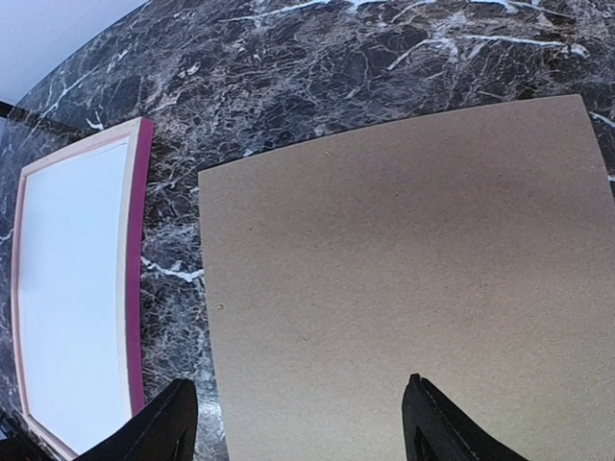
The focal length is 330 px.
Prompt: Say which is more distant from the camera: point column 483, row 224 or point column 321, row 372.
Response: point column 321, row 372

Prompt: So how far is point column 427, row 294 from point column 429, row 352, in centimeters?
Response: 3.7 cm

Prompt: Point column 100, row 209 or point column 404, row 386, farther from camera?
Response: point column 100, row 209

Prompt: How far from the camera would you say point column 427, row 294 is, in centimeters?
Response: 18.9 cm

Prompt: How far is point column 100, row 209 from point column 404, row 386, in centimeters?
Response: 34.1 cm

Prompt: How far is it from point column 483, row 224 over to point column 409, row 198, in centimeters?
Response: 5.0 cm

